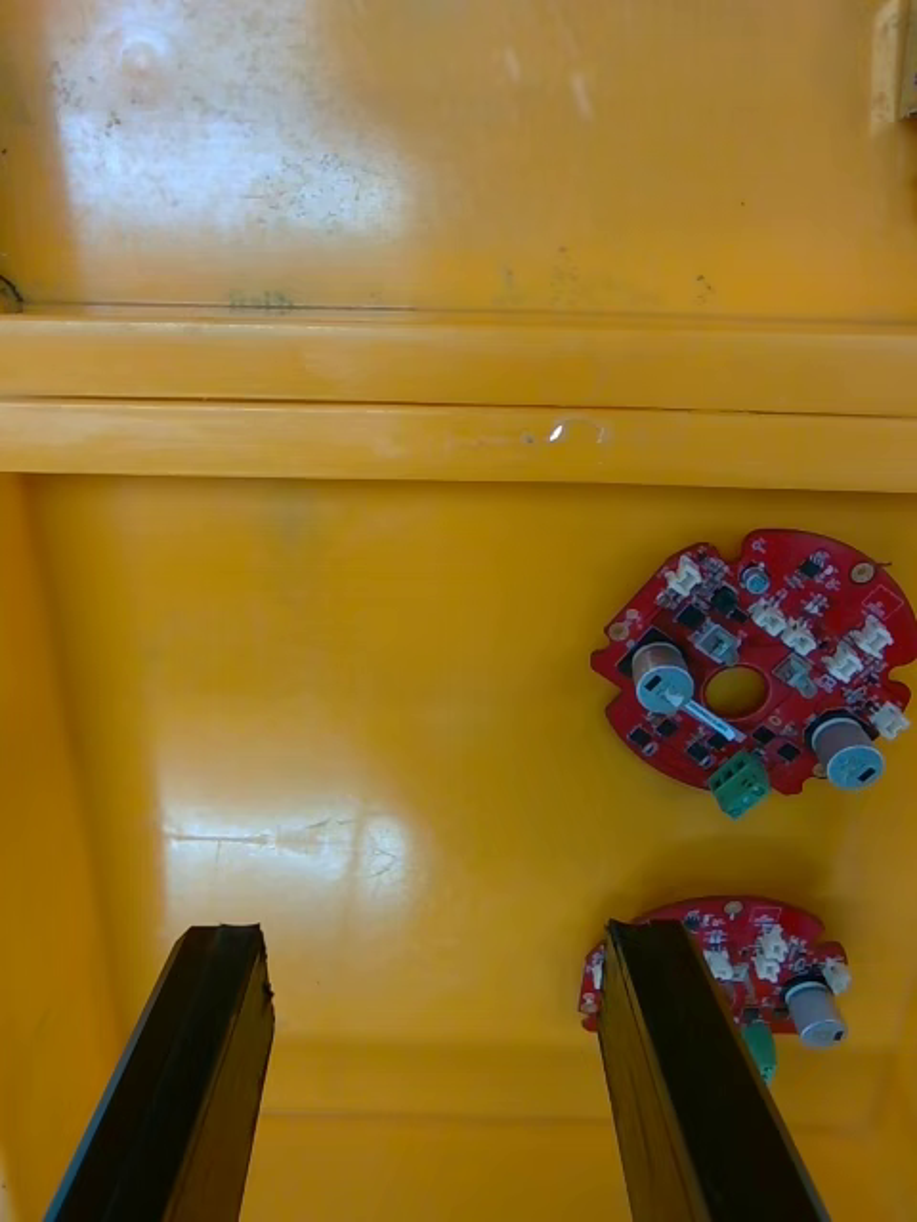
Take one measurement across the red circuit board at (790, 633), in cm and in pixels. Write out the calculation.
True size ≈ 9.1 cm
Edge pixels: (631, 749), (883, 567)
Size in the image = √((883 - 631)² + (749 - 567)²) = 311 px
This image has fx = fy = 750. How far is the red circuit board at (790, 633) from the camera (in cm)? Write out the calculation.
Distance = focal length × true size / size in the image = 750 × 9.1 / 311 = 21.9 cm
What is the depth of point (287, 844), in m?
0.260
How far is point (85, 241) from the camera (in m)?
0.199
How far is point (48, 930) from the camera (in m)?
0.243
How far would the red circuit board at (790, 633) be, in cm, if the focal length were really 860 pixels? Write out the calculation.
Distance = focal length × true size / size in the image = 860 × 9.1 / 311 = 25.2 cm
